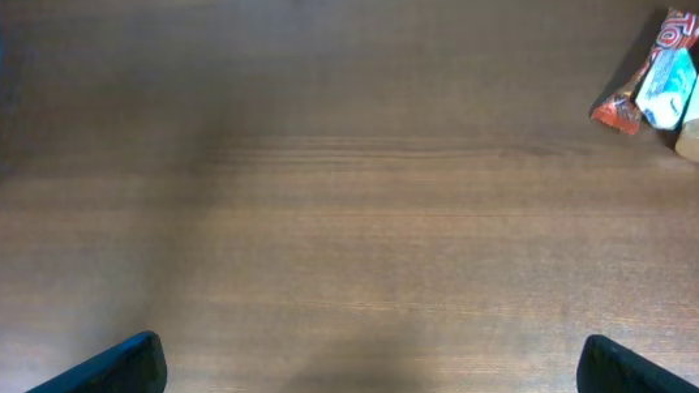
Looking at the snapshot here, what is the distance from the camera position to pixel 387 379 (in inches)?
17.20

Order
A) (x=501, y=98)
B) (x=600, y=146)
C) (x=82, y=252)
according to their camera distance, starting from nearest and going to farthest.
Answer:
(x=600, y=146) → (x=501, y=98) → (x=82, y=252)

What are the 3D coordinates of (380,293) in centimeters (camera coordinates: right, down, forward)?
(3.4, 10.7, 46.6)

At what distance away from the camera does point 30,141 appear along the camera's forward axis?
62.8 centimetres

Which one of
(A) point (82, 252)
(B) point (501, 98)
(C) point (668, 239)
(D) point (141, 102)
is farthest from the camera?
(D) point (141, 102)

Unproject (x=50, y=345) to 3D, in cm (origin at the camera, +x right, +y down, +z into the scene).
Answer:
(-36.0, 17.9, 52.1)

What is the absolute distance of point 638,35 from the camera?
504mm

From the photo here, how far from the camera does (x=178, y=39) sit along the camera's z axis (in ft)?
2.10

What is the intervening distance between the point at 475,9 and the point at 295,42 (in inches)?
9.80

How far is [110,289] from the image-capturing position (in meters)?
0.53

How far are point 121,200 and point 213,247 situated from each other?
0.15 metres

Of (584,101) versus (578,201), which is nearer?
(578,201)

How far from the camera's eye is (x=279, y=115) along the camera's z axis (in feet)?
1.85

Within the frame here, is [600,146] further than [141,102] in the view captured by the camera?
No

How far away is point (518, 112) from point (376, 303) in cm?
28.2

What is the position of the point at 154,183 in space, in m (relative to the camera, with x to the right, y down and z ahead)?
(-0.255, -0.017, 0.567)

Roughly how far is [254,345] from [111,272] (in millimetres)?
213

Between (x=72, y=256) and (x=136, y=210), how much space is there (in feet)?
0.32

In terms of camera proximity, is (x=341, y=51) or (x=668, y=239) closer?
(x=668, y=239)

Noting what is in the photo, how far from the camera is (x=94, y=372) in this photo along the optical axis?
0.07 meters

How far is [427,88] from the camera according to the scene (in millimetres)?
536

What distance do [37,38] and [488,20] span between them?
695mm

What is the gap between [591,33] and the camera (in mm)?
518
